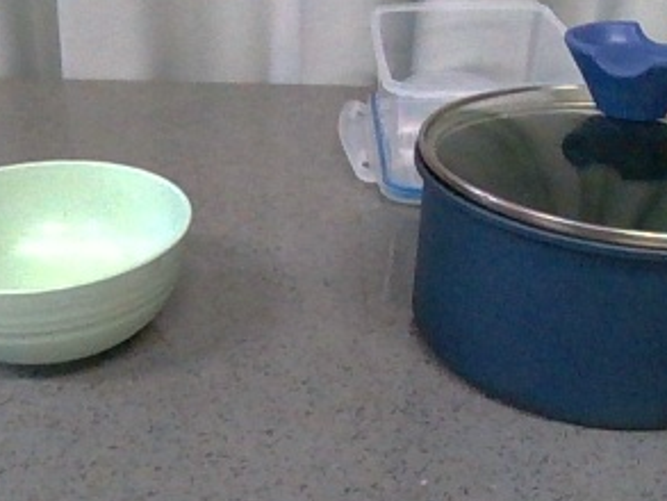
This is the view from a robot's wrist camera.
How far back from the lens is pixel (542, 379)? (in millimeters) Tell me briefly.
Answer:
The range from the camera to pixel (542, 379) is 366 millimeters.
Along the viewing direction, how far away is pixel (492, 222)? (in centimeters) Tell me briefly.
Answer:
Relative to the camera, pixel (492, 222) sits at a depth of 35.0 centimeters.
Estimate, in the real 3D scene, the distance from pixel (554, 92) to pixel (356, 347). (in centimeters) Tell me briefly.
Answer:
Pixel (554, 92) and pixel (356, 347) are 16.2 centimeters apart.
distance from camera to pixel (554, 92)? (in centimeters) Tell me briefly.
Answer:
The estimated depth of pixel (554, 92) from the camera is 46.1 centimeters.
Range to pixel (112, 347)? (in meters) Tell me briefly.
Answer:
The distance between the lens and pixel (112, 347) is 0.384 meters.
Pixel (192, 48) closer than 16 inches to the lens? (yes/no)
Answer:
No.
